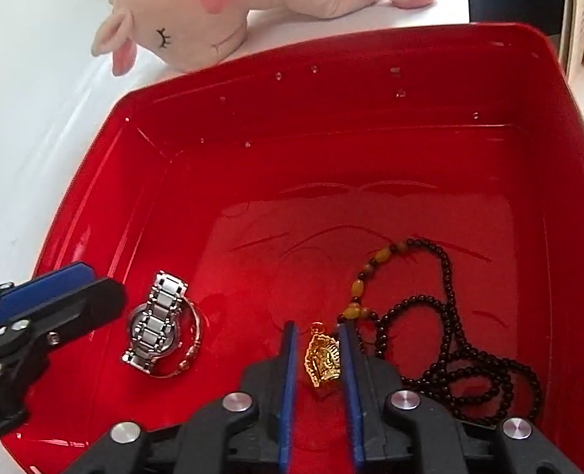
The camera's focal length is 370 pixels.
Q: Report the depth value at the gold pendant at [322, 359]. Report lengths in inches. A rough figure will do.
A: 6
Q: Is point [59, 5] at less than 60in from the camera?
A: yes
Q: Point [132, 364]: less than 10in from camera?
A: yes
